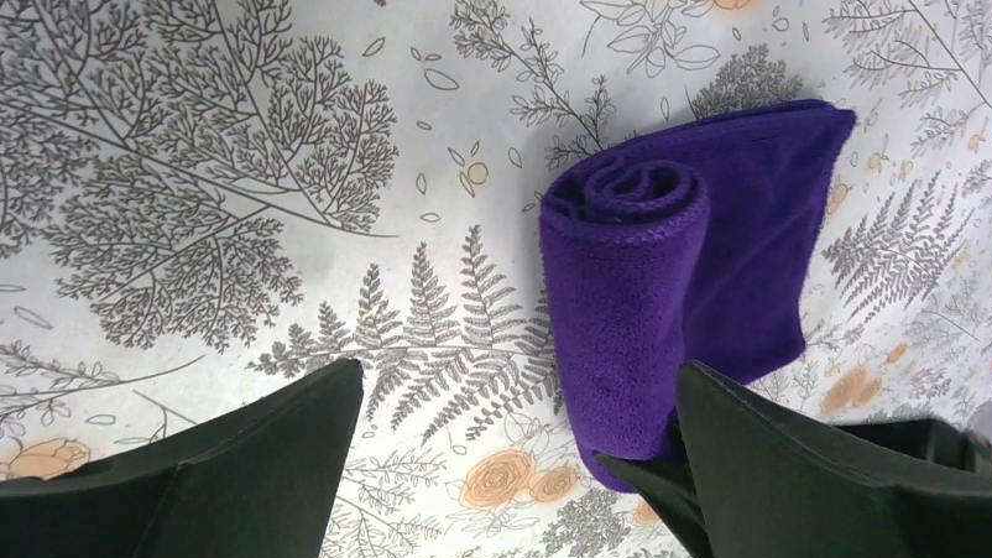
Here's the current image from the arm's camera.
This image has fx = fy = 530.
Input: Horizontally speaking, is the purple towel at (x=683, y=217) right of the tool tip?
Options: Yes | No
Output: Yes
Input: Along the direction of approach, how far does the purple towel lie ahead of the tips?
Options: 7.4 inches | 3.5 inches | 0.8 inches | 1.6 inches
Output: 1.6 inches
